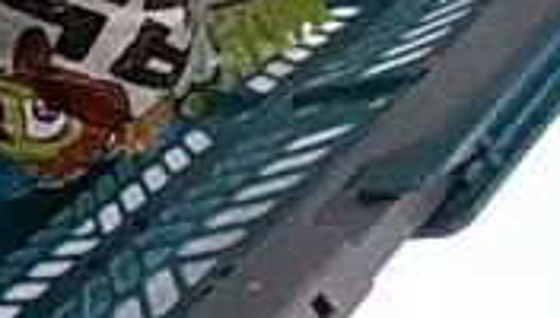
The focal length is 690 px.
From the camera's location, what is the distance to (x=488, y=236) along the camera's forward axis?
40.4 centimetres

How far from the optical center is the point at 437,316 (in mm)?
382

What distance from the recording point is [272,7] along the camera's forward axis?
30.7 centimetres

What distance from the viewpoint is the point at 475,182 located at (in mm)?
173

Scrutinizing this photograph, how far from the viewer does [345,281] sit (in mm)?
154

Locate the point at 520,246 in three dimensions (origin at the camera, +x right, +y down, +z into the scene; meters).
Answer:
(0.136, 0.049, 0.420)

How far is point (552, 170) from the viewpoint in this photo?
44.0cm

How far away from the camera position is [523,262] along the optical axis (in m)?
0.420

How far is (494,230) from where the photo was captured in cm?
40.8

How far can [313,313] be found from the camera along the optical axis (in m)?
0.148
